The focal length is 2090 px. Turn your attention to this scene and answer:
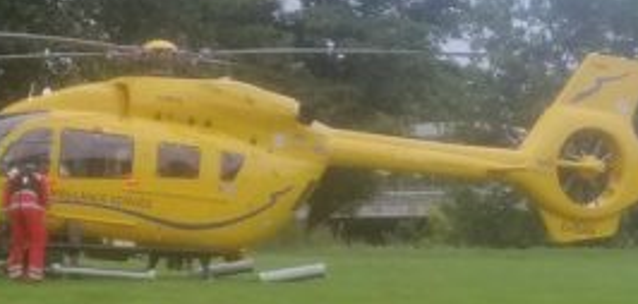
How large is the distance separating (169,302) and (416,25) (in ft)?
116

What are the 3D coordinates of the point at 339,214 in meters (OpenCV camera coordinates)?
(0.57, 1.75, 58.72)

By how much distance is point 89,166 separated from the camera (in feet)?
79.8

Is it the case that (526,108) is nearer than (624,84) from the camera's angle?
No

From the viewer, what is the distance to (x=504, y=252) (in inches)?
1527

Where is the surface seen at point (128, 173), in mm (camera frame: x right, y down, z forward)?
(-2239, 254, 24527)

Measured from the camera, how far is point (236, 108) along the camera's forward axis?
25.2 meters

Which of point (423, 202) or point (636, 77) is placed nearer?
point (636, 77)

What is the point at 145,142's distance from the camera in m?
24.6

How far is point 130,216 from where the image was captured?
24.7 meters

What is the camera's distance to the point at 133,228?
24793 millimetres

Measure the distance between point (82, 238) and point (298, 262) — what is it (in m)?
8.47

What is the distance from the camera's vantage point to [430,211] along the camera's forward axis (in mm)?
55090

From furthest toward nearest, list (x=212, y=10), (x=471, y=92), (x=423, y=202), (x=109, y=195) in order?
(x=423, y=202) > (x=471, y=92) > (x=212, y=10) > (x=109, y=195)

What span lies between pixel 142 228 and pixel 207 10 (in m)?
18.1

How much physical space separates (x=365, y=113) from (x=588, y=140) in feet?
91.6

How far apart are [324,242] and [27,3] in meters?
12.2

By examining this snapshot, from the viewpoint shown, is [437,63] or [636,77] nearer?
[636,77]

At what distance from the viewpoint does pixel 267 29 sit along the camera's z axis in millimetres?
51060

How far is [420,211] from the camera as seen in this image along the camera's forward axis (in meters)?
59.2

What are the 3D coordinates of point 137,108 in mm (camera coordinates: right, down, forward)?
(-2135, -509, 24638)

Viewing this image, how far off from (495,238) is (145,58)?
25.5 meters

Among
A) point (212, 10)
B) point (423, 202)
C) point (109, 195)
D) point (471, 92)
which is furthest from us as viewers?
point (423, 202)
